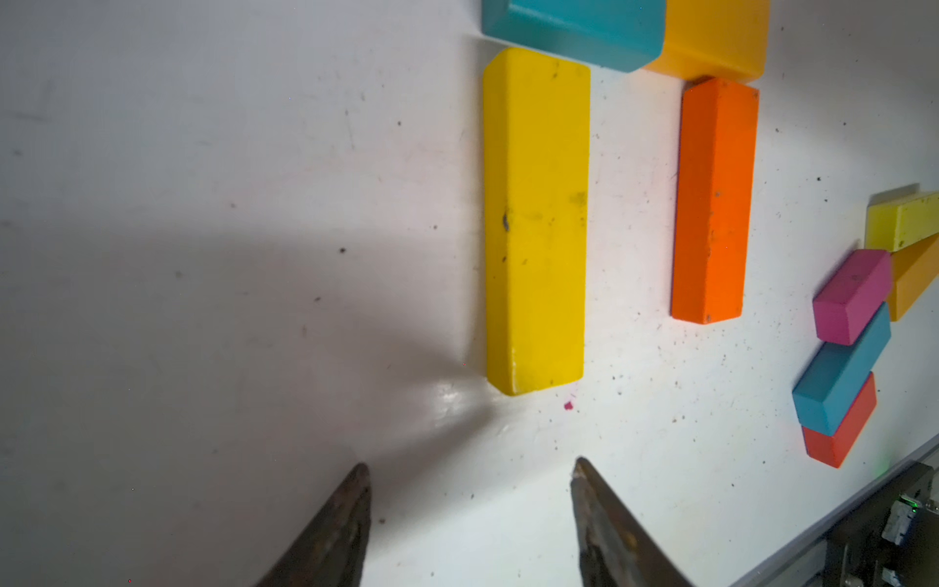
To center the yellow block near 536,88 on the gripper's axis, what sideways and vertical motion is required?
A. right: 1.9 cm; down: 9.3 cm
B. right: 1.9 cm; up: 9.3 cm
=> B.
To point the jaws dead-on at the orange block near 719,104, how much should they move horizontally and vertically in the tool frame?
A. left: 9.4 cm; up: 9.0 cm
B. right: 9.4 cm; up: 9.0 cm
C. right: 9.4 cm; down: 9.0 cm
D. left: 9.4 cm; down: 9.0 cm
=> B.
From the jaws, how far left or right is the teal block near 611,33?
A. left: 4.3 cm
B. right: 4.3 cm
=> B.
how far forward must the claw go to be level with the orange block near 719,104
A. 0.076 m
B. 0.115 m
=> A.
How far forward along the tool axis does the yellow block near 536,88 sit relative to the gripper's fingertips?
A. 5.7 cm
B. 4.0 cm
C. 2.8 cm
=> B.
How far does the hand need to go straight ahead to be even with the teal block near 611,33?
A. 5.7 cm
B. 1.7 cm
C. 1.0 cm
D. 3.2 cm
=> A.
